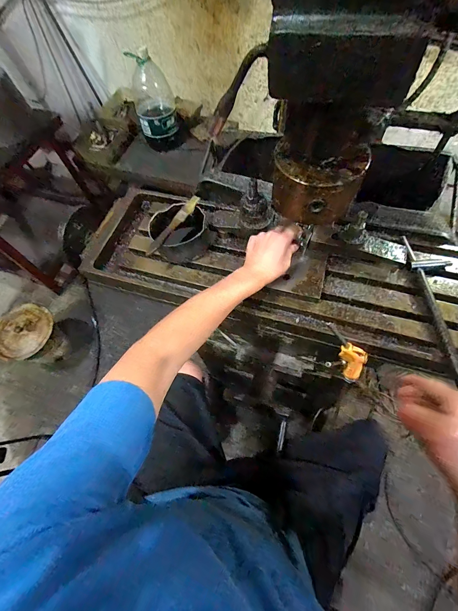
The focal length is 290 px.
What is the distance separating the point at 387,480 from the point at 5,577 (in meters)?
1.349

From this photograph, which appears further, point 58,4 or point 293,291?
point 58,4

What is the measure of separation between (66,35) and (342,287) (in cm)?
202.9

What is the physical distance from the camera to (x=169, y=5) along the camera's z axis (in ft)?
4.184

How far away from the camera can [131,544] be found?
214mm

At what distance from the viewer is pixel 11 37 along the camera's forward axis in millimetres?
1439

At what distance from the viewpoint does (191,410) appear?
0.662 meters

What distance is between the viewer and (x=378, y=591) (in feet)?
3.346

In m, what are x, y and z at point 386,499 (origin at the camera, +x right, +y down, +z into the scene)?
(0.615, 0.755, 1.111)

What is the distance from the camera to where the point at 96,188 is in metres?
1.645

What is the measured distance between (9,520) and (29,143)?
1.562m

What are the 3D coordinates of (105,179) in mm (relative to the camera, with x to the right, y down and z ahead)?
(-698, -711, 1610)

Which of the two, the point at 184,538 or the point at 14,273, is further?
the point at 14,273

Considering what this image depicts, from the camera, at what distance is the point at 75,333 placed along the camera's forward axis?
1451mm

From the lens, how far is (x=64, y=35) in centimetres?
151.9

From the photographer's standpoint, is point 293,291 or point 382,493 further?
point 382,493

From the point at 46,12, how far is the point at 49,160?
0.759 metres

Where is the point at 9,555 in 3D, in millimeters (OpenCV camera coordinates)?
(-123, 139, 159)

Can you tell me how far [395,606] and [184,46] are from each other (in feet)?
8.062

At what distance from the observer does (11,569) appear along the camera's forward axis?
0.154 meters

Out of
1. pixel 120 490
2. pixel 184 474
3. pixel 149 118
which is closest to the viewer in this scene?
pixel 120 490

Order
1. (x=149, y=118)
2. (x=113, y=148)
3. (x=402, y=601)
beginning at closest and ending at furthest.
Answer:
(x=402, y=601) < (x=149, y=118) < (x=113, y=148)

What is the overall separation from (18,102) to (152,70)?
1.765 ft
